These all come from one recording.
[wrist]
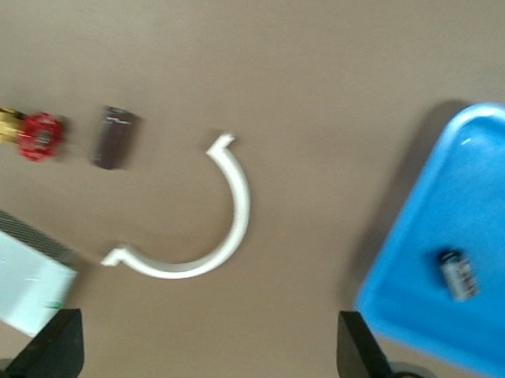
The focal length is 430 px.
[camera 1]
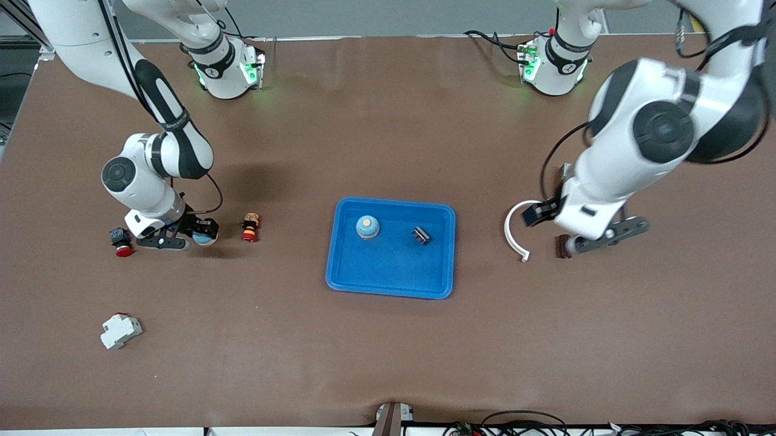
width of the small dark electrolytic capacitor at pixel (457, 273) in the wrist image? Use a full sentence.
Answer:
To fit around the small dark electrolytic capacitor at pixel (457, 273) in the wrist image, the fingers should spread 31 mm.
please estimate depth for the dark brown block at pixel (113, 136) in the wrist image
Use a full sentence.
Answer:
The camera sees the dark brown block at pixel (113, 136) in the wrist image at a depth of 441 mm.
